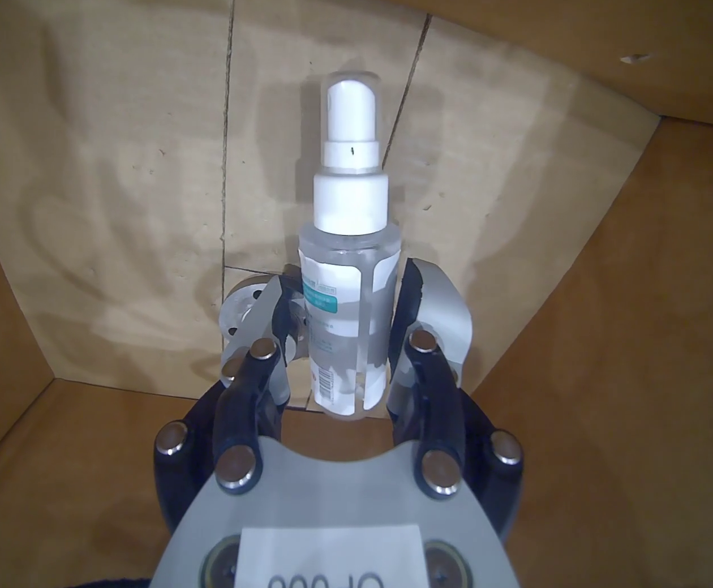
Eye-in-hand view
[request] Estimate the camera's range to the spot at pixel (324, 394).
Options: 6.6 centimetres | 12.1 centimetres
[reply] 12.1 centimetres
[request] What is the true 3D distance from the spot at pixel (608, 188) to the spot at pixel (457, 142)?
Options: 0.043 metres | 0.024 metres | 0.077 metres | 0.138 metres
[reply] 0.077 metres
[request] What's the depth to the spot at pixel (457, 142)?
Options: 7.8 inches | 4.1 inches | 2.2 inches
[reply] 4.1 inches
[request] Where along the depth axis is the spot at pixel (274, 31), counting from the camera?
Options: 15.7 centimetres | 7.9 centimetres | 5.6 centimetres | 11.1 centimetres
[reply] 7.9 centimetres
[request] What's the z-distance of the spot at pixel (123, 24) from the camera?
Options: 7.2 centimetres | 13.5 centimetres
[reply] 7.2 centimetres
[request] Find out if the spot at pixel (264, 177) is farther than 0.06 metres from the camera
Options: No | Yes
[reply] Yes
